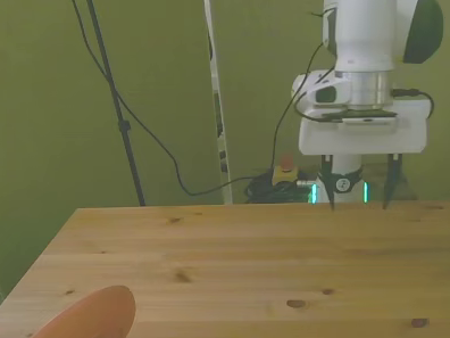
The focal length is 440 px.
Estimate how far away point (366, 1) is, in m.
0.587
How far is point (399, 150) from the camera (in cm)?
69.0
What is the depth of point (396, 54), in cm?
69.6
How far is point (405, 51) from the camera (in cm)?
69.2
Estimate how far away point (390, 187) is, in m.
0.722
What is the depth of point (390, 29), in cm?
60.6
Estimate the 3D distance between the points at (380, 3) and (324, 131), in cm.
18.6
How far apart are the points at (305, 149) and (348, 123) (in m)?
0.077
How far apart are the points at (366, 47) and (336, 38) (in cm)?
5.1
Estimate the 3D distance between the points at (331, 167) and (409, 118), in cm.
13.9
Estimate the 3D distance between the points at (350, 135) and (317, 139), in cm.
5.1
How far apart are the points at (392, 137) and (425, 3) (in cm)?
20.3
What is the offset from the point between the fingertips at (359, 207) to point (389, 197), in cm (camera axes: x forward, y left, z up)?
-2.3, -4.4, 1.5
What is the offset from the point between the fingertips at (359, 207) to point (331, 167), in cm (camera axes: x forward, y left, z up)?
-3.7, 5.3, 6.2
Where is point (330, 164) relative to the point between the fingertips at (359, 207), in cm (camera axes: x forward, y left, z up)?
-3.9, 5.5, 6.7
